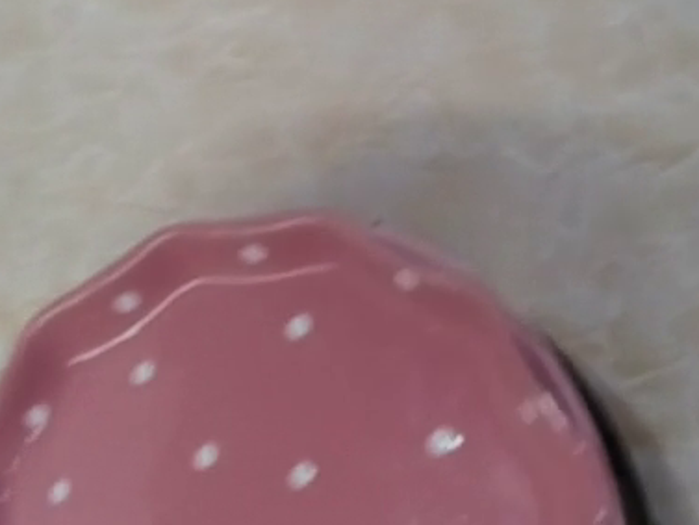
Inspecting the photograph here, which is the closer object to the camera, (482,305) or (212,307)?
(482,305)

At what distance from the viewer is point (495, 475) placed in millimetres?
216

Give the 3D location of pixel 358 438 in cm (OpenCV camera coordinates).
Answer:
(0.2, 4.4, 23.7)

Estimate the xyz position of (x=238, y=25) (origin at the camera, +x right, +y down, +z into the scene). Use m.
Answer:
(-0.045, -0.096, 0.374)

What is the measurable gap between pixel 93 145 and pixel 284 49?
0.295 ft

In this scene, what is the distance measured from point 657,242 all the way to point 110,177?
21.1 cm

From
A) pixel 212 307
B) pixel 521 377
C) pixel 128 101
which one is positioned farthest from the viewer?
pixel 128 101

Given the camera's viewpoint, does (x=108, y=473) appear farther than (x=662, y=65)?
No

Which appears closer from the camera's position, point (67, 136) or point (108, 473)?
point (108, 473)

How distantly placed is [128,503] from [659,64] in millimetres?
217

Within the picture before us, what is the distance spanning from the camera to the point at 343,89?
344 mm

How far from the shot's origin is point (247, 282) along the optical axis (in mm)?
262

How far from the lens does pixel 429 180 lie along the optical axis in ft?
1.05

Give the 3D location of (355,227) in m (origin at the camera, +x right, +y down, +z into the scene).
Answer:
(0.001, -0.009, 0.242)

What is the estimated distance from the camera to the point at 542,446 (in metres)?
0.21

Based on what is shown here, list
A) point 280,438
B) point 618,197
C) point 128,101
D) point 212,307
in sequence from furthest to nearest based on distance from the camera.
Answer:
point 128,101, point 618,197, point 212,307, point 280,438

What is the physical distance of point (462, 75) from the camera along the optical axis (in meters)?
0.33

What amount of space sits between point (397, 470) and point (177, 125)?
19.1cm

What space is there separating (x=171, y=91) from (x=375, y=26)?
0.288 feet

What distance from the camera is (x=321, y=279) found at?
0.824 ft

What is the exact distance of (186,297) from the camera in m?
0.27

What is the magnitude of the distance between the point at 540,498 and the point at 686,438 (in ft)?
0.26

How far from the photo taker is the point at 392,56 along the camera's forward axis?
0.34 meters
